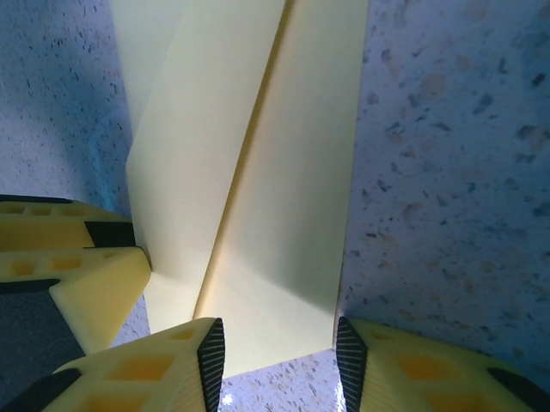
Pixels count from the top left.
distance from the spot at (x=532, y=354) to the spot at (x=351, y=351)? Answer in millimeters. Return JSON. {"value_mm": 35}
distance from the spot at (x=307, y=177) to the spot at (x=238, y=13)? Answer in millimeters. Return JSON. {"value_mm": 45}
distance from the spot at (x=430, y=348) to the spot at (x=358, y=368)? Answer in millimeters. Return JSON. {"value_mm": 16}
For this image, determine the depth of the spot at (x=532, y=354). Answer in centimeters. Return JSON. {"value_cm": 6.4}
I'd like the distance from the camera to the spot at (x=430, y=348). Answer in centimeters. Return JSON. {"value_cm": 7.0}
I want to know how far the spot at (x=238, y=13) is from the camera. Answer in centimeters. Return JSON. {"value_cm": 8.4}
